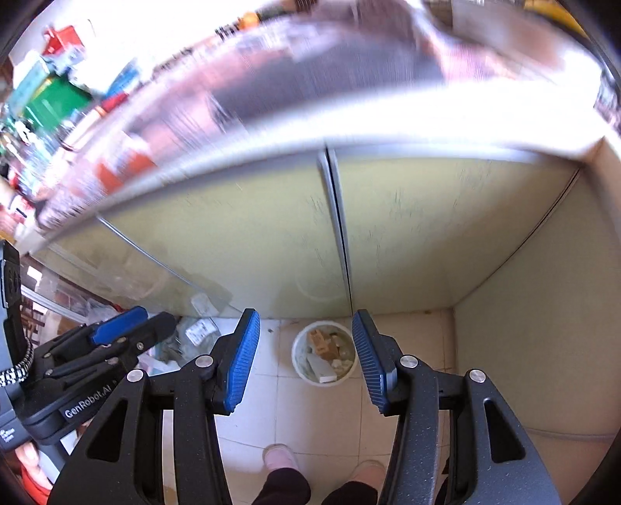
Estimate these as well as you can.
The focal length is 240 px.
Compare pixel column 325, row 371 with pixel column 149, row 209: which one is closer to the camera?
pixel column 149, row 209
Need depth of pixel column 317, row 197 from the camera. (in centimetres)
22.1
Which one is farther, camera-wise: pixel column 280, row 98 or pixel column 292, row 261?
pixel column 292, row 261
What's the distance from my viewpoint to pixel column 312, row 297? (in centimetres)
54.2
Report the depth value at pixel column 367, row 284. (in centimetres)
44.0
